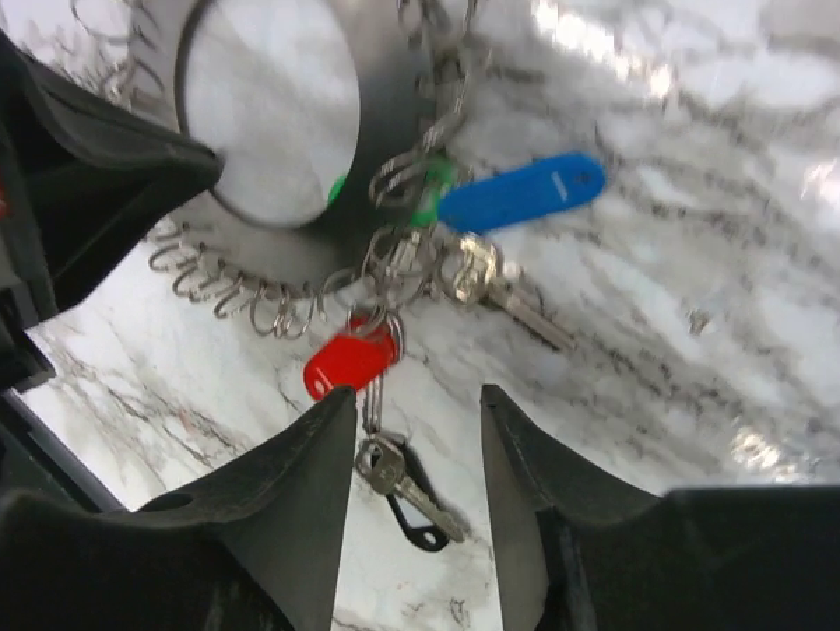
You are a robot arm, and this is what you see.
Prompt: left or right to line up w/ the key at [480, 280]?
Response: right

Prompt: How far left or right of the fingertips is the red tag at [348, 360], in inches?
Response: 1 left

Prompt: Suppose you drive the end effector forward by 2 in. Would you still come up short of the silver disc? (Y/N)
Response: Y

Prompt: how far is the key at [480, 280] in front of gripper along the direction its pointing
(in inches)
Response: 2

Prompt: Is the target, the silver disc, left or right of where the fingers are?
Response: left

